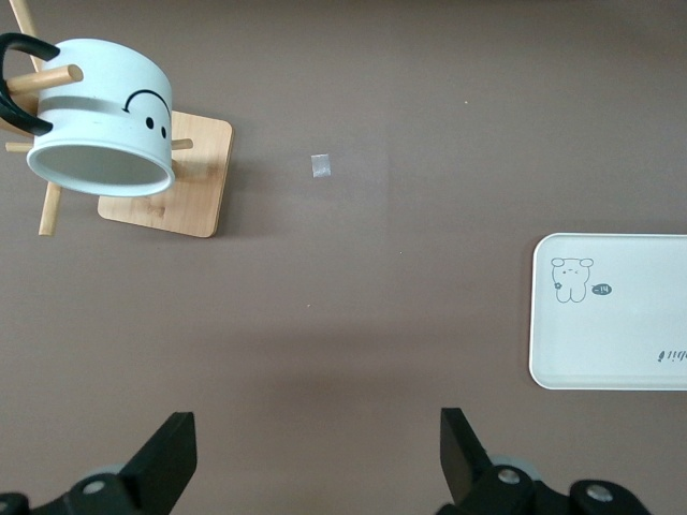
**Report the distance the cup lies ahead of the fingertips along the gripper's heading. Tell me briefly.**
That'd be 12.5 centimetres.

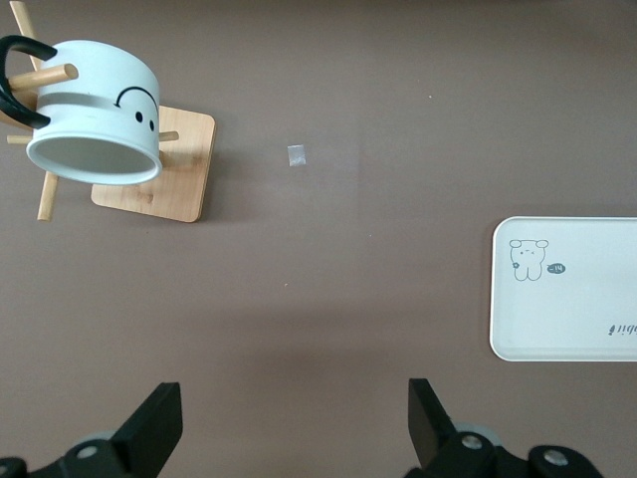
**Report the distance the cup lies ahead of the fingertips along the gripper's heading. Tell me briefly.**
That'd be 12.9 centimetres.

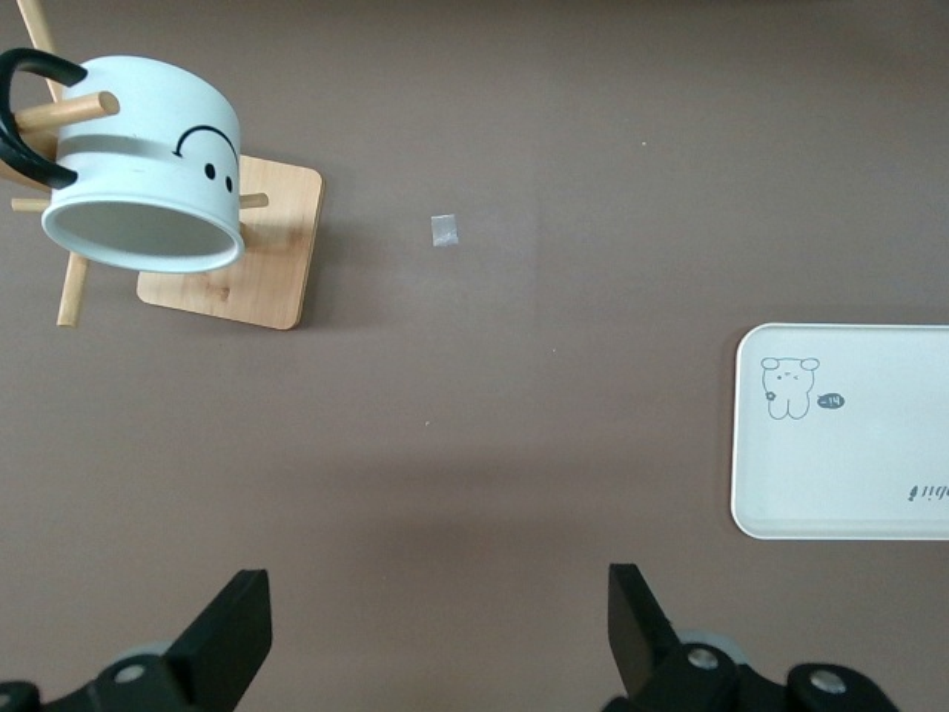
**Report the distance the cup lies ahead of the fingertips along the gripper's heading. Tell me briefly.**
That'd be 12.8 centimetres.

